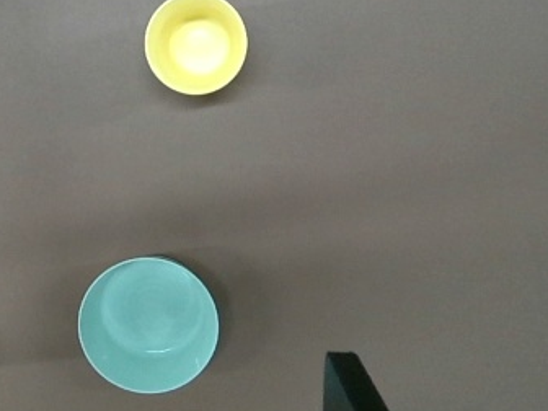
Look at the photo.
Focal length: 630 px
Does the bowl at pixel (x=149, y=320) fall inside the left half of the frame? yes
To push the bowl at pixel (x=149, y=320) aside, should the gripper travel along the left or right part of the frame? left
